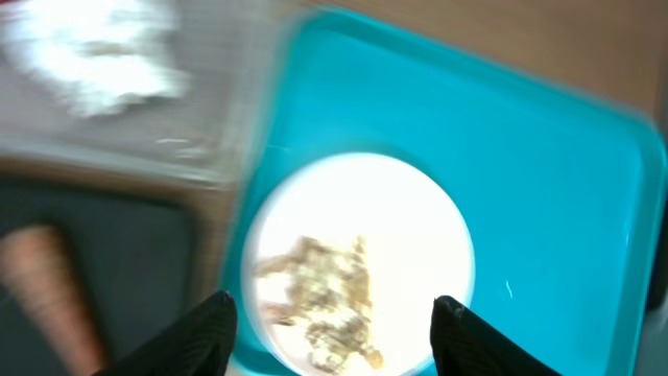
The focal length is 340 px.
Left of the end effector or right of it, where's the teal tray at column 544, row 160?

Right

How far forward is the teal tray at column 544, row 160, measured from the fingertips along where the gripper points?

9.5 inches

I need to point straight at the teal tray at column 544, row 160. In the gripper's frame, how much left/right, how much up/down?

Right: 8.1 inches, down: 1.9 inches

